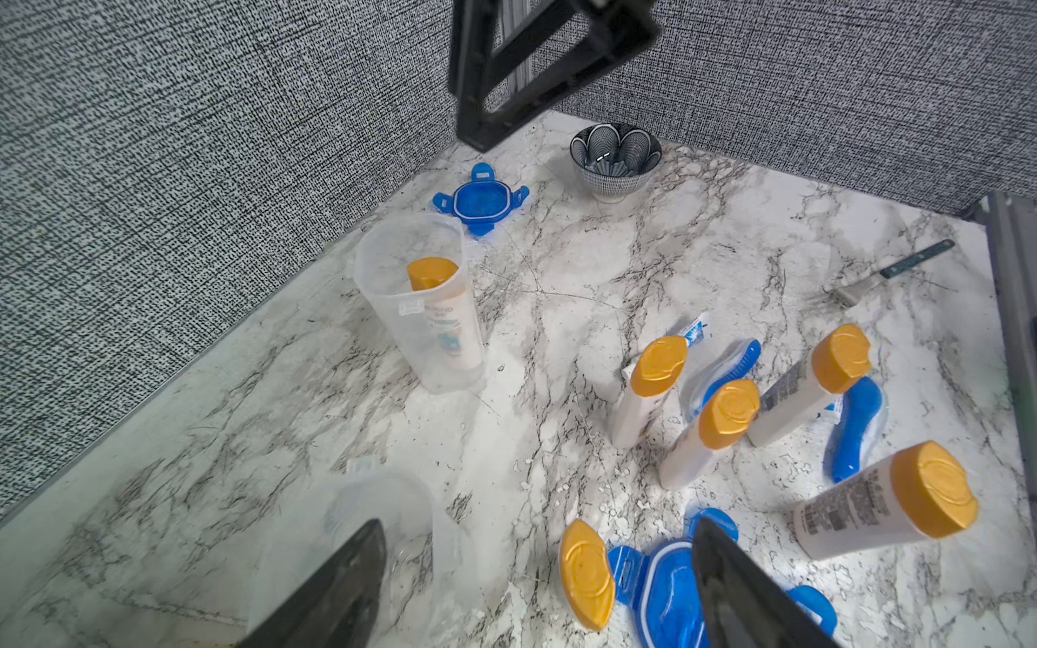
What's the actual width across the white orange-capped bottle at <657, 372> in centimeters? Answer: Looks like 2.6 cm.
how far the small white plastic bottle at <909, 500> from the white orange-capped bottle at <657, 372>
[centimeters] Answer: The distance is about 13.4 cm.
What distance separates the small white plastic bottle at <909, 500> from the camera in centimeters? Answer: It's roughly 18.2 cm from the lens.
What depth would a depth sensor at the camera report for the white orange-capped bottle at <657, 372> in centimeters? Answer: 21.4 cm, roughly.
